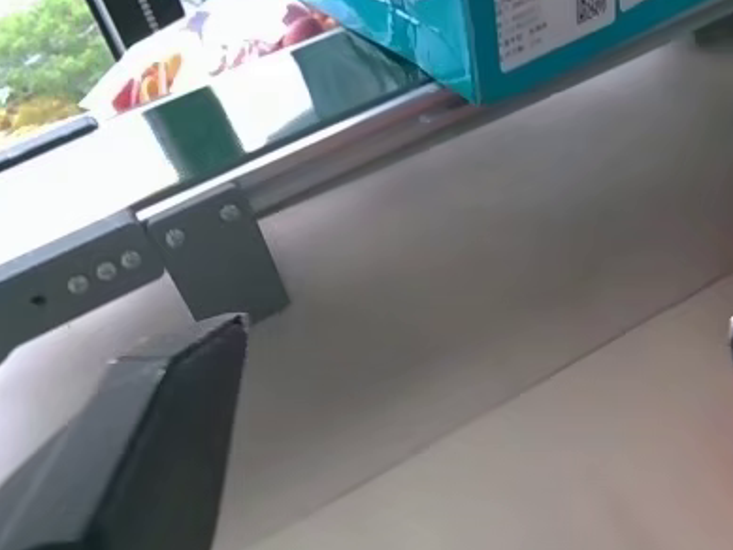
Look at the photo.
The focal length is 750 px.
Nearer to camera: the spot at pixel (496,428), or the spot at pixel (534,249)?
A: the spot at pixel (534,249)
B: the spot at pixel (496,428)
B: the spot at pixel (496,428)
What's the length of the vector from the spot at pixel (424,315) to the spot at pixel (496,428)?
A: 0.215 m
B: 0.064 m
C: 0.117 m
B: 0.064 m
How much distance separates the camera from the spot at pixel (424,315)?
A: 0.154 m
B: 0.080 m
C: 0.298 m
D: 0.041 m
C: 0.298 m
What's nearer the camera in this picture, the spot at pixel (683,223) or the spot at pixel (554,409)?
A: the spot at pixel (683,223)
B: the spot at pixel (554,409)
B: the spot at pixel (554,409)
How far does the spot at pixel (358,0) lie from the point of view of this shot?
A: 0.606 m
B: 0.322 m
B: 0.322 m
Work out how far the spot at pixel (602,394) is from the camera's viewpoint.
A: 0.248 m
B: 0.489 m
A: 0.248 m
